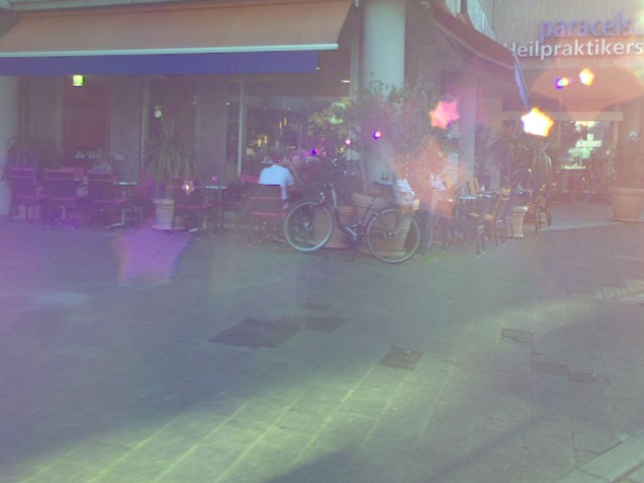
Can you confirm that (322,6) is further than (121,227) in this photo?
No

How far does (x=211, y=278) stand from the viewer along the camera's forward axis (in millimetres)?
7702

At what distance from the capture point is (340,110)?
1029cm

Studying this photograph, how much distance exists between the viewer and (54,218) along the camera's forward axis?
12.0 meters

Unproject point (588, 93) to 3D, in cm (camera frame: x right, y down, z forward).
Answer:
(892, -484, 2611)

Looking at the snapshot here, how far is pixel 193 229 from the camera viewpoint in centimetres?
1129

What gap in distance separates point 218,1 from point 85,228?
152 inches

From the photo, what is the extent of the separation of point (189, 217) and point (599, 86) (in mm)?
19063

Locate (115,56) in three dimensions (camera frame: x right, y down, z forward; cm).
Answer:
(-307, -263, 1068)

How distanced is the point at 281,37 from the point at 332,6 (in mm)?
897

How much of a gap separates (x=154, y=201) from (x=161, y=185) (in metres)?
0.46

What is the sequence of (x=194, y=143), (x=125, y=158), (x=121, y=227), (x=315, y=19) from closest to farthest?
(x=315, y=19) < (x=121, y=227) < (x=194, y=143) < (x=125, y=158)

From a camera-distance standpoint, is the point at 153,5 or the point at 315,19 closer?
the point at 315,19

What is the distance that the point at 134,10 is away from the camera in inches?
449

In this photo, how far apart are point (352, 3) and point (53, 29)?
191 inches

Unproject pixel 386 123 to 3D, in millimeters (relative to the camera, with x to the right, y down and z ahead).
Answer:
(831, -1489, 9844)

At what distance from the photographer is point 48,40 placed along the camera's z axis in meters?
11.3

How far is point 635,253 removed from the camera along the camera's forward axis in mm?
11957

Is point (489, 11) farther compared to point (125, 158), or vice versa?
point (489, 11)

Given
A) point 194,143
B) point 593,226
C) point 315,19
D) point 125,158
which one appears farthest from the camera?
point 593,226

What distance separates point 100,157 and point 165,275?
5603 millimetres

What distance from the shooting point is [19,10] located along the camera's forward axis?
12.0 meters

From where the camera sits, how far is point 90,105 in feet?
60.8
